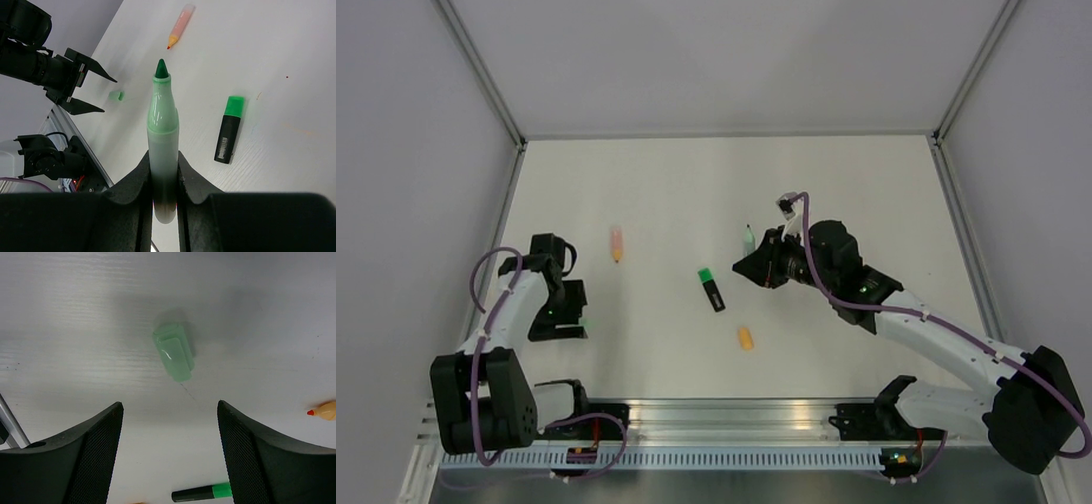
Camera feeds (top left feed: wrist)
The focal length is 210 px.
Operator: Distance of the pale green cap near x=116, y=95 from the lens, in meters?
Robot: Approximately 0.494 meters
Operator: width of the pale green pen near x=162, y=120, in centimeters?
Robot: Approximately 1.3 centimeters
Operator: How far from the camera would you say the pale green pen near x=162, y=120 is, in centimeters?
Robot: Approximately 8.3 centimeters
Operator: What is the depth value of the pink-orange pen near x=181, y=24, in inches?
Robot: Approximately 17.1 inches
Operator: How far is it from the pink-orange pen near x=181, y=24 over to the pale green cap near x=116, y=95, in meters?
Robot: Approximately 0.215 meters
